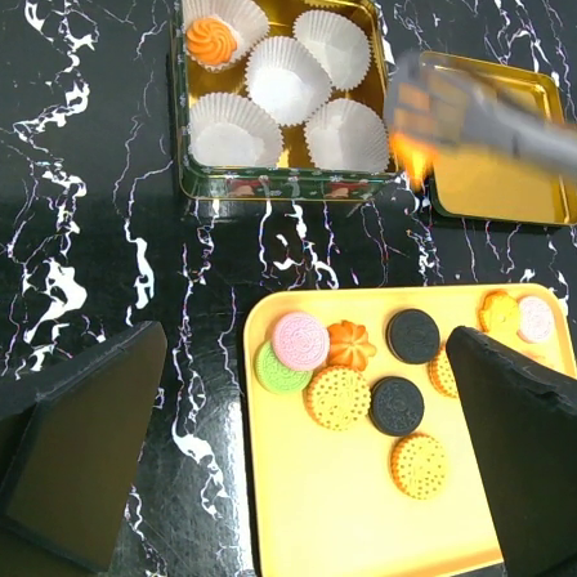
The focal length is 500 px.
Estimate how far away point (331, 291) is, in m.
0.398
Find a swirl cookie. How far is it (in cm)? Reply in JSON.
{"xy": [211, 39], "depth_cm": 41.1}
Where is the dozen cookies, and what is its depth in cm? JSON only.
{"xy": [339, 398], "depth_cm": 37.4}
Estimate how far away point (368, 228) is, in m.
0.439
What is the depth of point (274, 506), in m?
0.351
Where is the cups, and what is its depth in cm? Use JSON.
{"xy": [286, 83], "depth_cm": 41.6}
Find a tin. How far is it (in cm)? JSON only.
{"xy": [286, 187], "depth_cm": 39.3}
